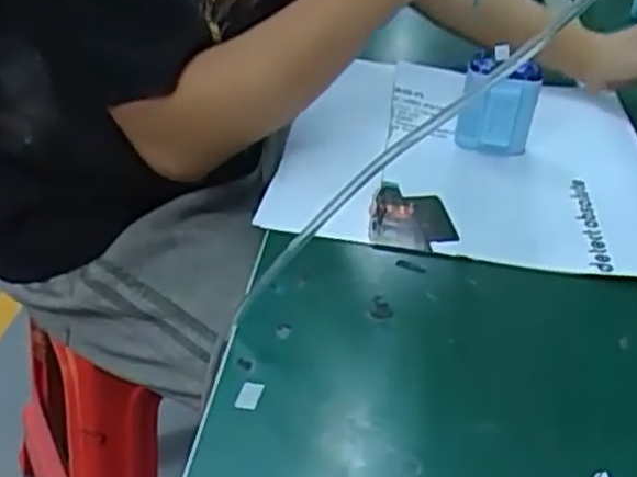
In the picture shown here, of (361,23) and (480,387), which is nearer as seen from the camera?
(480,387)

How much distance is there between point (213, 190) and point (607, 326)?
47.8cm

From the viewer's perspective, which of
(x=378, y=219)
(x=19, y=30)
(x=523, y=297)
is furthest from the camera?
(x=19, y=30)

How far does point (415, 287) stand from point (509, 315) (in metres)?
0.067

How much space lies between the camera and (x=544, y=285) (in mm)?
572

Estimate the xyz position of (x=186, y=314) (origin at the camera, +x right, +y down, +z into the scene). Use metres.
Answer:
(-0.127, 0.073, 0.788)

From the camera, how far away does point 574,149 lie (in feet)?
2.489

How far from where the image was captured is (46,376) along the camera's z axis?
1190 mm

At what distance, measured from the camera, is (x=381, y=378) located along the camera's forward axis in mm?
480

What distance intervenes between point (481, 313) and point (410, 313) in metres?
0.048

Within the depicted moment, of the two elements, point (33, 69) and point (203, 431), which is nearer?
point (203, 431)

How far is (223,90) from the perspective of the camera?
2.090 ft

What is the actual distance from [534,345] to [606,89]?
456 millimetres

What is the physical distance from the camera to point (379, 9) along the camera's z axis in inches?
25.64

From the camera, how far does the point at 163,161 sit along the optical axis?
0.704m

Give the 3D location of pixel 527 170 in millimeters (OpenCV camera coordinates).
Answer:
(196, -64, 753)

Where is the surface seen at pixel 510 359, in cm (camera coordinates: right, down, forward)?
(12.0, 7.5, 50.0)

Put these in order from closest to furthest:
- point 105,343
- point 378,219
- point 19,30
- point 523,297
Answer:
point 523,297, point 378,219, point 19,30, point 105,343

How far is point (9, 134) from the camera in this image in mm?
810

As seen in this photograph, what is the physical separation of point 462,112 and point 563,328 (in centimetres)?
29.1

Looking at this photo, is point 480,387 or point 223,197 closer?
point 480,387

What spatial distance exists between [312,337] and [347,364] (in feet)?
0.112

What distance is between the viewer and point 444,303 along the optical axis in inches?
21.58
